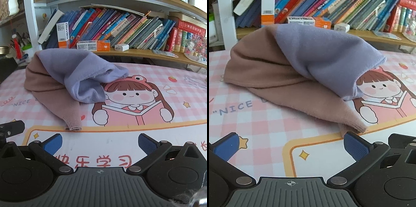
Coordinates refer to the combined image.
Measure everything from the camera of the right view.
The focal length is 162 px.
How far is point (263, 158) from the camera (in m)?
0.214
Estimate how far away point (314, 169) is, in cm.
20.3
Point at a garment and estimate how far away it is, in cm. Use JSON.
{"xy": [291, 66], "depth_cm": 31.9}
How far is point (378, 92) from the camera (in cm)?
33.9
